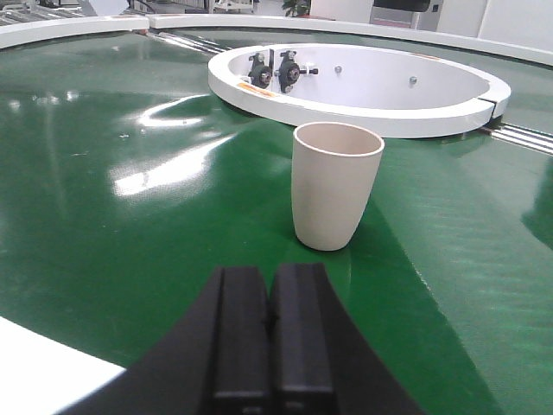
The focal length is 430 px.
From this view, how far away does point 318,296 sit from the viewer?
9.9cm

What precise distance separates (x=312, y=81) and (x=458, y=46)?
2.272ft

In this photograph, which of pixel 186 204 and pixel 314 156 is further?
pixel 186 204

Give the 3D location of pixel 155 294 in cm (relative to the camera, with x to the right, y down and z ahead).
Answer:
(-8.4, 8.1, 32.5)

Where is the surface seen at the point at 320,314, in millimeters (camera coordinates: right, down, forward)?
(12, 28, 93)

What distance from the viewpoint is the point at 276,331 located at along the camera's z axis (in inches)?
3.50

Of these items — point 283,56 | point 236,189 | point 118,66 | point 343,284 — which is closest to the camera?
point 343,284

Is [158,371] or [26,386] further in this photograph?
[26,386]

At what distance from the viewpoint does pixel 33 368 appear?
10.28 inches

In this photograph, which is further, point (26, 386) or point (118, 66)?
point (118, 66)

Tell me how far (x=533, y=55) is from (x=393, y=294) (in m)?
1.37

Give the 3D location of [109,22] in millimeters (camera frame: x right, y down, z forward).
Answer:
(-470, -496, 1287)

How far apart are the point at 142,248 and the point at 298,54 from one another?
0.87 metres

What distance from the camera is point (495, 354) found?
0.30m

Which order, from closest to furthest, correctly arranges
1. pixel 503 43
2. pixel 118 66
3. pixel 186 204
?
1. pixel 186 204
2. pixel 118 66
3. pixel 503 43

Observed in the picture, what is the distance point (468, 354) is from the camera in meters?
0.30

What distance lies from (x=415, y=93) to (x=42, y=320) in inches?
41.16

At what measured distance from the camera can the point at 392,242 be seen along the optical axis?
1.352 ft

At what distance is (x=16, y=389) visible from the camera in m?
0.25

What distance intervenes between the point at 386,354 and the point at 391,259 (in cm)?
11.1

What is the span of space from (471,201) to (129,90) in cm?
60.3

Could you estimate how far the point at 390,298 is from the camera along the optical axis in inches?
13.48

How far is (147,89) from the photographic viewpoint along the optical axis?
0.80 m
